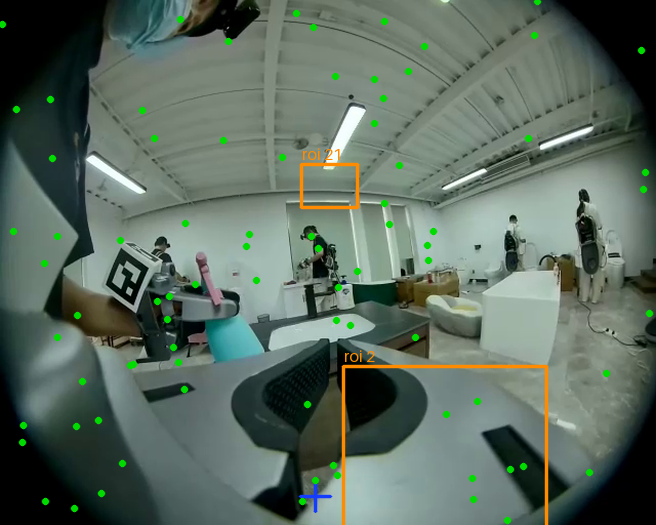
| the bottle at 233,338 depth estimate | 0.20 m. |
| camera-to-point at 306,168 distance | 2.73 m. |
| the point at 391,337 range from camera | 0.50 m. |
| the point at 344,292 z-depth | 0.89 m. |
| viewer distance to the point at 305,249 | 3.39 m. |
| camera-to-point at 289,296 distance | 2.77 m. |
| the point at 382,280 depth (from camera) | 3.80 m. |
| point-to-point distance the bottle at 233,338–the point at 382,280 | 3.91 m. |
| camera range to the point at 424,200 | 4.35 m. |
